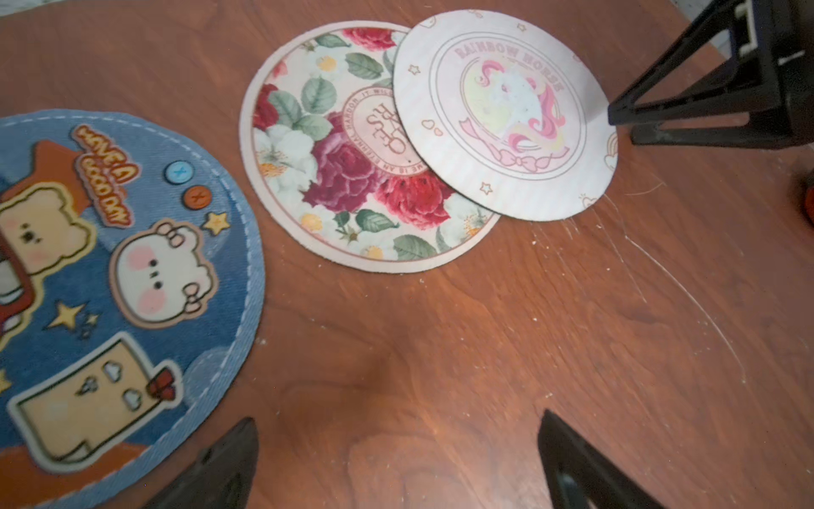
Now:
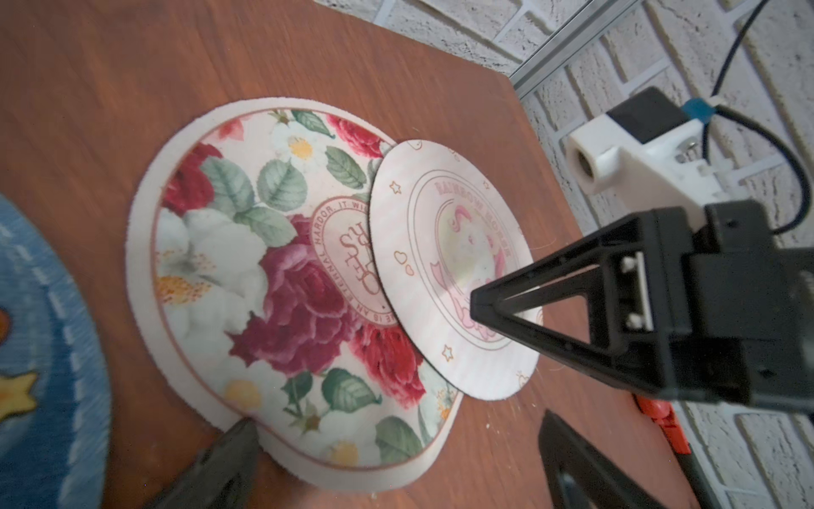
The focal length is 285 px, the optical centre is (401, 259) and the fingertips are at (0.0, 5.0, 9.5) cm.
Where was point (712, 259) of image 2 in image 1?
out of view
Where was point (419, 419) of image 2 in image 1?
[436, 235]
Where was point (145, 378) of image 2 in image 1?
[263, 213]
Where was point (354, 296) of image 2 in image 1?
[381, 159]
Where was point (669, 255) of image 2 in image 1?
out of view
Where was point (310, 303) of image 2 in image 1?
[344, 172]
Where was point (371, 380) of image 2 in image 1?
[391, 214]
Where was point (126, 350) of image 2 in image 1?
[255, 201]
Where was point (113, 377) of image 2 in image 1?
[255, 213]
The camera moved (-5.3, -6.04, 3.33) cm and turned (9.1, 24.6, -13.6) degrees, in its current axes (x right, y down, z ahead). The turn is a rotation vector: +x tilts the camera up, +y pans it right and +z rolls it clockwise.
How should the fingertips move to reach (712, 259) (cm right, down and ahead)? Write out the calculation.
In image 1: out of view, so can't triangulate
Depth: about 10.5 cm
Right of the camera = (x - centre x) * depth / focal length = (712 - 401) * 10.5 / 285 = 11.5 cm
Down from the camera = (y - centre y) * depth / focal length = (259 - 259) * 10.5 / 285 = 0.0 cm
Offset = (right, down, depth) - fingertips = (11.5, 0.0, 10.5) - (0.0, 5.0, 9.5) = (11.5, -5.0, 1.0) cm
Between the fingers? no
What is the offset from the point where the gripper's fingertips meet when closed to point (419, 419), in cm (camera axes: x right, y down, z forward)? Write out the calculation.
In image 1: (436, 235)
Lens distortion: small, but non-square pixels can throw off triangulation
Depth: about 14.0 cm
Right of the camera: about 0.9 cm
Down from the camera: about 7.3 cm
Offset = (right, down, depth) - fingertips = (0.9, 7.3, 14.0) - (0.0, 5.0, 9.5) = (0.9, 2.3, 4.5) cm
Between the fingers? no
